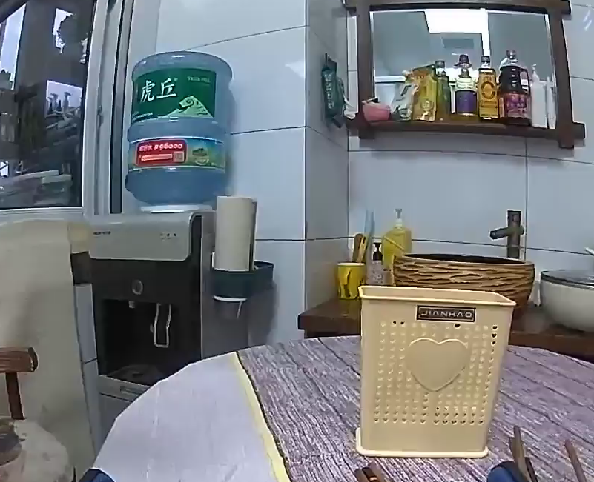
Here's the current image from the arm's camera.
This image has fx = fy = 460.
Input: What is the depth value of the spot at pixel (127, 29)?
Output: 121 cm.
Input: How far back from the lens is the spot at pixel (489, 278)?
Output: 99 cm.
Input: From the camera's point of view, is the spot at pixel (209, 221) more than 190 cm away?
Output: No.
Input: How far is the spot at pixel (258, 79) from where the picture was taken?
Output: 120 cm.
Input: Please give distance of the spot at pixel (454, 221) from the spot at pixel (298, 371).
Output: 95 cm.
